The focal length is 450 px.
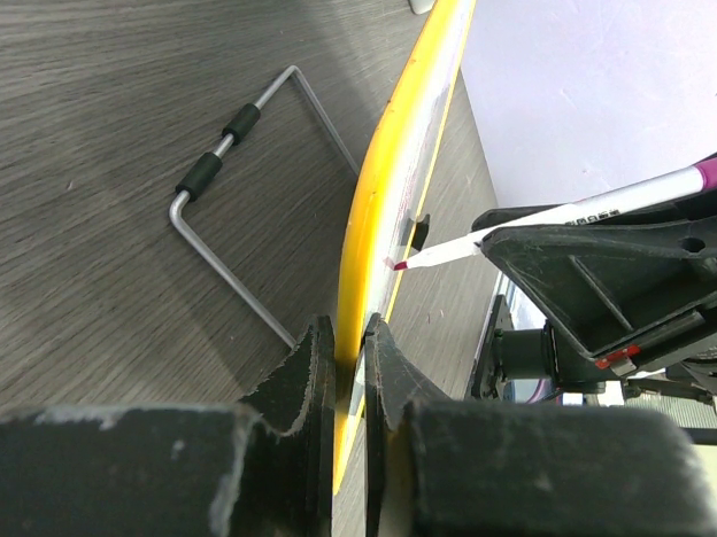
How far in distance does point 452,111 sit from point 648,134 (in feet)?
0.989

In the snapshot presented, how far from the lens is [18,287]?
5.75 inches

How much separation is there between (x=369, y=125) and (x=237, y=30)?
14.9 centimetres

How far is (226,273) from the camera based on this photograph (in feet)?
0.726

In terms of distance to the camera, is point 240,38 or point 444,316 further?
point 444,316

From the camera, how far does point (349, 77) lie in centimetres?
36.5

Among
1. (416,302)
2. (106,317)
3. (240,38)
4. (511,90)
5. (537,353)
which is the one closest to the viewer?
(106,317)

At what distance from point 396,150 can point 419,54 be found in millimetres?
34

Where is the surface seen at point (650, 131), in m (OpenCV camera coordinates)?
(0.422, -0.198, 0.647)

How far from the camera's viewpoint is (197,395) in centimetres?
19.8

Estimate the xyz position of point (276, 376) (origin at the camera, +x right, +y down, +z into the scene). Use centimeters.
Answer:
(-1.7, 2.3, 9.4)

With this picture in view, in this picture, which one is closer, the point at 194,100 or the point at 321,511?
the point at 321,511

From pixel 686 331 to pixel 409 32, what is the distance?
428mm

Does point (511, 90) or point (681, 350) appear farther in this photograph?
point (511, 90)

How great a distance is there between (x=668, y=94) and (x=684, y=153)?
0.296 ft

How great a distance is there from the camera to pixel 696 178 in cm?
17.9

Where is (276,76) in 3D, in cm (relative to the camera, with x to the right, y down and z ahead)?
(-5.1, -12.0, 28.1)

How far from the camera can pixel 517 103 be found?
685mm

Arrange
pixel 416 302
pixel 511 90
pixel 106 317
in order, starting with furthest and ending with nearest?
pixel 511 90
pixel 416 302
pixel 106 317

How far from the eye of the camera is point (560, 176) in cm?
72.5

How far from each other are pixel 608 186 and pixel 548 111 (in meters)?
0.154

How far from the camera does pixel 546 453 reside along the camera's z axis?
32 mm

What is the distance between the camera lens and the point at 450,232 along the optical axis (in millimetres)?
524
